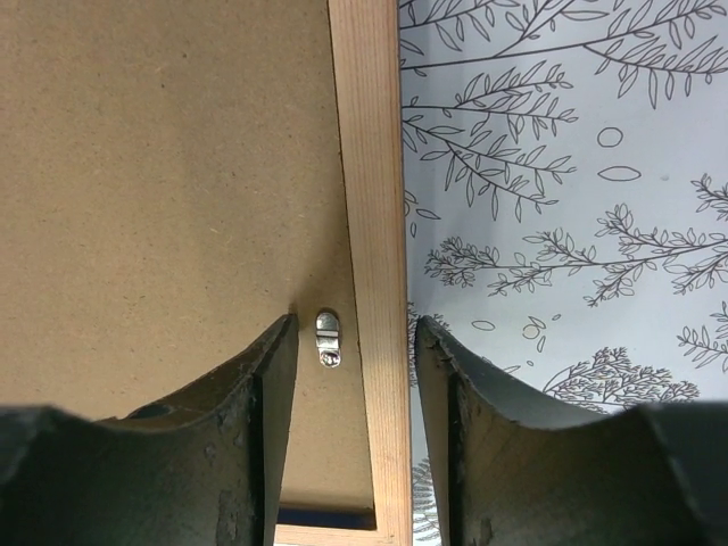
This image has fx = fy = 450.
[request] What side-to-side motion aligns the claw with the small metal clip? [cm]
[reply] 1.0 cm left, approximately.
